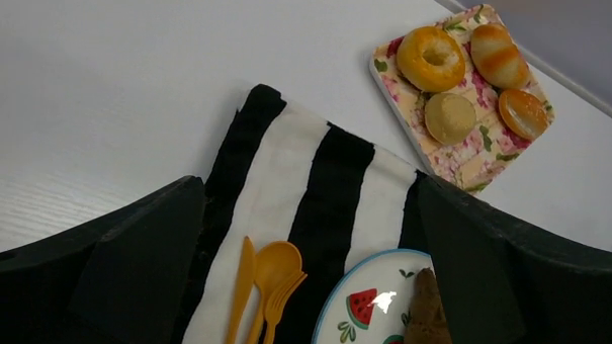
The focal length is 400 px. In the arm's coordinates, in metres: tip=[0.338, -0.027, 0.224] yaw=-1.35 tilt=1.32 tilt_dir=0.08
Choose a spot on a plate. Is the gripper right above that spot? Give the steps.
Plate: pixel (362, 321)
Spot straight below the gripper: (200, 246)
Offset right in the picture ≈ 0.151 m
Offset up in the picture ≈ -0.057 m
Picture right, in the arm's axes = (cos(yaw), sin(yaw)) = (cos(-1.35), sin(-1.35)) = (0.219, -0.976)
Picture up, in the arm's axes = (-sin(yaw), cos(yaw)) = (0.976, 0.219)
Move = offset right * picture right + offset up * picture up = 0.151 * (0.219, -0.976) + (-0.057) * (0.976, 0.219) = (-0.023, -0.160) m
Goal = tip + move = (0.338, -0.027) + (-0.023, -0.160) = (0.315, -0.187) m
Distance to move = sqrt((-0.023)^2 + (-0.160)^2) = 0.162 m
Lined up (within 0.02 m)? 0.162 >= 0.02, so no
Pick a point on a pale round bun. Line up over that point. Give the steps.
Pale round bun: pixel (430, 60)
Spot straight below the gripper: (200, 246)
Offset right in the picture ≈ 0.245 m
Offset up in the picture ≈ 0.234 m
Picture right, in the arm's axes = (cos(yaw), sin(yaw)) = (cos(-1.35), sin(-1.35)) = (0.219, -0.976)
Picture up, in the arm's axes = (-sin(yaw), cos(yaw)) = (0.976, 0.219)
Move = offset right * picture right + offset up * picture up = 0.245 * (0.219, -0.976) + 0.234 * (0.976, 0.219) = (0.282, -0.188) m
Goal = tip + move = (0.338, -0.027) + (0.282, -0.188) = (0.620, -0.215) m
Distance to move = sqrt(0.282^2 + (-0.188)^2) = 0.339 m
Lined up before moving (within 0.02 m)? 0.339 >= 0.02, so no
